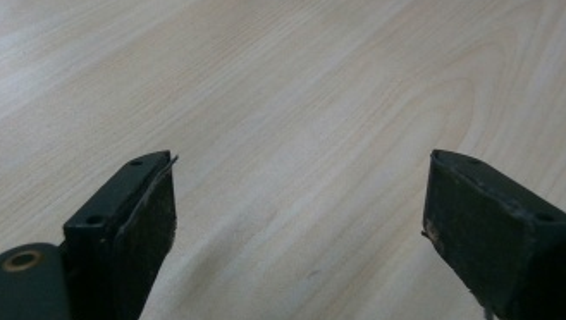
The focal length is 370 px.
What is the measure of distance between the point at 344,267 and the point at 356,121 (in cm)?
6.0

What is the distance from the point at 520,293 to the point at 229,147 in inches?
4.08

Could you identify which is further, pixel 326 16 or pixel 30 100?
pixel 326 16

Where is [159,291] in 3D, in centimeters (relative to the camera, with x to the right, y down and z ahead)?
(-3.9, 4.1, 11.8)

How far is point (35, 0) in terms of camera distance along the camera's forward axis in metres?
0.189

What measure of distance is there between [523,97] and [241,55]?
125mm

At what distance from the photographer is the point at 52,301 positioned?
0.177 ft

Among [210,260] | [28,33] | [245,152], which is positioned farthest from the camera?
[28,33]

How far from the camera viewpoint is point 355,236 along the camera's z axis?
128 mm

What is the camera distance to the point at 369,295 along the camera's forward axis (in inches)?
4.68

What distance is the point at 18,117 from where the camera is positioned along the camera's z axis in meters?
0.150

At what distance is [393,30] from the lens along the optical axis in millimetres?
181

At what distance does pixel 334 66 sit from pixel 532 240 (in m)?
0.119

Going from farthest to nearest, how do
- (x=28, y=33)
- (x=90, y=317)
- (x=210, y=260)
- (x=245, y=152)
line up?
(x=28, y=33) > (x=245, y=152) > (x=210, y=260) > (x=90, y=317)

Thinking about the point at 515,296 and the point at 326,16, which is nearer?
the point at 515,296

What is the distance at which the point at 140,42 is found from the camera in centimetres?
17.4

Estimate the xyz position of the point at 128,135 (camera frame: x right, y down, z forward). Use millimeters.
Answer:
(-62, -10, 147)

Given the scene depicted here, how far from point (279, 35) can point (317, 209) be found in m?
0.091

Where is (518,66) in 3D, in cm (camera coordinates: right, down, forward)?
(10.7, -4.3, 17.0)

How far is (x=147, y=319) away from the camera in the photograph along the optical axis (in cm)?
11.4

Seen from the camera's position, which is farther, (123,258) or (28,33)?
(28,33)

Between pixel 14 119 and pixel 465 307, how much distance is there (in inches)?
7.13

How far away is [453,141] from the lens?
0.488ft
